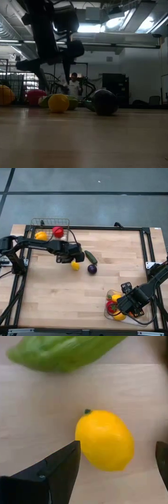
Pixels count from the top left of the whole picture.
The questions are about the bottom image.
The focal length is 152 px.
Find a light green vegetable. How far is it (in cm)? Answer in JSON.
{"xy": [63, 350], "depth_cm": 10.3}
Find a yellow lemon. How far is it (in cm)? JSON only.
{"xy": [105, 439], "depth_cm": 13.1}
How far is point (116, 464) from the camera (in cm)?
13.9
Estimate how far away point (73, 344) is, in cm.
10.2
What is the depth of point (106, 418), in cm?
13.6
